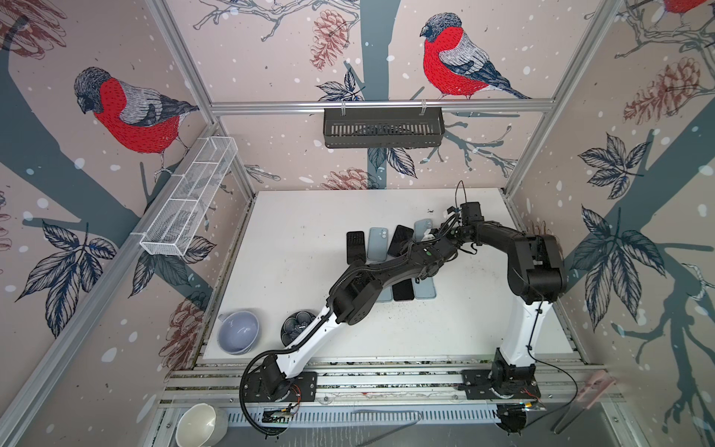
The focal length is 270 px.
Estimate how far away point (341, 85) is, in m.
0.941
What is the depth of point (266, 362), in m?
0.663
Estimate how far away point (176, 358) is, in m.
0.795
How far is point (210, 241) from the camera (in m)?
0.989
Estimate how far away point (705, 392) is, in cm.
53.9
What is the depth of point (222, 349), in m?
0.747
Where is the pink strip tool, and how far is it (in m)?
(600, 382), 0.751 m
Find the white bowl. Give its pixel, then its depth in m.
(202, 424), 0.685 m
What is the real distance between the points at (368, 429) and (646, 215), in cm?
84.6
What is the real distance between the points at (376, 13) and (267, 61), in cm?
37.2
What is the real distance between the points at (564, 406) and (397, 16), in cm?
115.4
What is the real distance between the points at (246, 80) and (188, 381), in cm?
95.2
